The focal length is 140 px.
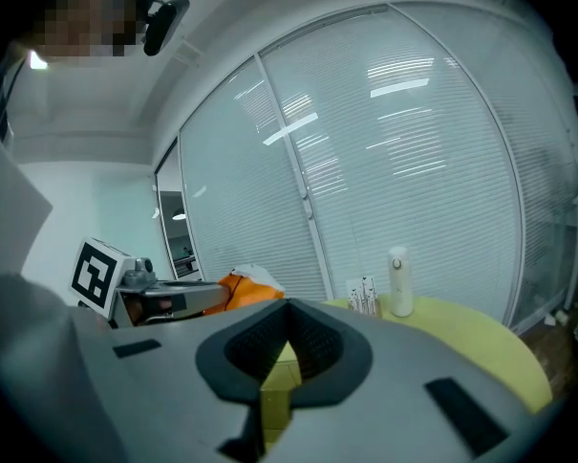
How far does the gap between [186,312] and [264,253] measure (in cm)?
66.2

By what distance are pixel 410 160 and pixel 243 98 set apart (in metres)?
1.000

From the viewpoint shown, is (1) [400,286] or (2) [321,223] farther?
(2) [321,223]

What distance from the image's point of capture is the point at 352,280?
0.412 metres

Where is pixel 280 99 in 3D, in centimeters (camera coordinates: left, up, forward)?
(4.5, 70.6, 60.6)

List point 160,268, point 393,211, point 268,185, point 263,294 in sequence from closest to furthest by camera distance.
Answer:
1. point 263,294
2. point 393,211
3. point 268,185
4. point 160,268

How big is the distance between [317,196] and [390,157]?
340 millimetres

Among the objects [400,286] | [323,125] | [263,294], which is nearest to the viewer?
[263,294]

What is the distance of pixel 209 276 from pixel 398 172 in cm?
136.4

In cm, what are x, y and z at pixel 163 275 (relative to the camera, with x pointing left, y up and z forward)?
(156.6, -56.5, 144.0)

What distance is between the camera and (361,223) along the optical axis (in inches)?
21.76

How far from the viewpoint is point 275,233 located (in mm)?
735

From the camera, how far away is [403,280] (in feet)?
1.003

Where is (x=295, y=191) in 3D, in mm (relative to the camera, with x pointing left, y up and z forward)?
(-31, 185, 657)

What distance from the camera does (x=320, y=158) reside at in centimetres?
58.2

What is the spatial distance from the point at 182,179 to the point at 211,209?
1.729 feet

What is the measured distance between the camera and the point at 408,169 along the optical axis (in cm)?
43.7

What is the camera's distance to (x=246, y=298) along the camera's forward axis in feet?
0.507

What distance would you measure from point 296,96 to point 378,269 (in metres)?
0.910

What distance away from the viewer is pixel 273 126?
651 millimetres

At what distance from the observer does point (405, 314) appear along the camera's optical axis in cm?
30.8

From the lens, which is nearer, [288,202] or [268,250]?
[288,202]

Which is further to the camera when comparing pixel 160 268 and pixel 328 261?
pixel 160 268
